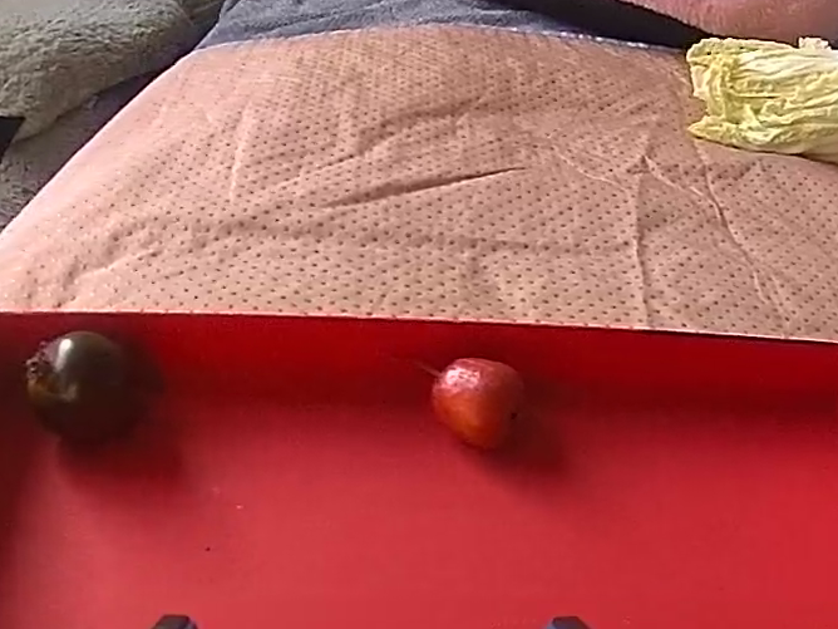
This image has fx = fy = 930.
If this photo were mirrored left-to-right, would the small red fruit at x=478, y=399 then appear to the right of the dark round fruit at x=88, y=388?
no
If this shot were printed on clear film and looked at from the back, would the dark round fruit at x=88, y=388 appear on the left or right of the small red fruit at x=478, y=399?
right
